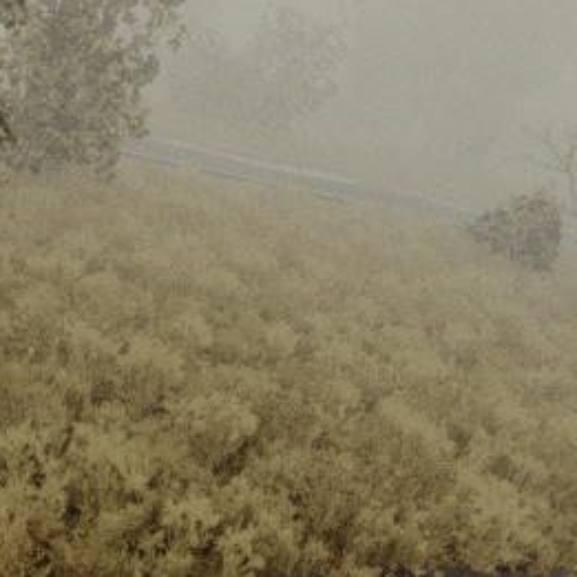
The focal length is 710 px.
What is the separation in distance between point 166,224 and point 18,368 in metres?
6.60

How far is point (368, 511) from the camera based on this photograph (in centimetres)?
544

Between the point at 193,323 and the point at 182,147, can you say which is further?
the point at 182,147

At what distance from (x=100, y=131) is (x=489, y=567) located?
892cm

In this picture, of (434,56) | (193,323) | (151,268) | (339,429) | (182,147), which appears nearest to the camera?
(339,429)

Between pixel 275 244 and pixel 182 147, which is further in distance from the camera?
pixel 182 147

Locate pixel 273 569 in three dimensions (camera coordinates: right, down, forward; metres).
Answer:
(-0.12, 2.08, 5.02)

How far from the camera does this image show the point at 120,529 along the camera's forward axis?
13.9 feet

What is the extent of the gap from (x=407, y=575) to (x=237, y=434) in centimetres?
176

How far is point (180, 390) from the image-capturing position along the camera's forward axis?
22.5ft

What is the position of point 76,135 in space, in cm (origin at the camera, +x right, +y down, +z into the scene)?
(-349, -243, 1165)

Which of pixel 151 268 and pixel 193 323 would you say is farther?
pixel 151 268

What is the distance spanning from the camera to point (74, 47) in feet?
36.9

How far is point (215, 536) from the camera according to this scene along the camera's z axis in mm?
5149

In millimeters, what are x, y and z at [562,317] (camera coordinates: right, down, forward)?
(5206, 620, 13978)

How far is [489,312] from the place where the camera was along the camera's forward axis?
42.0ft

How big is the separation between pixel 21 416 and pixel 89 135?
287 inches

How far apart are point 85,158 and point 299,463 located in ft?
24.2

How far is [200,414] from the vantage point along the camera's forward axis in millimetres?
6141

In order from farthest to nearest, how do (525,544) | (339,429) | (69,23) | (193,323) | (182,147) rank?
(182,147) → (69,23) → (193,323) → (339,429) → (525,544)
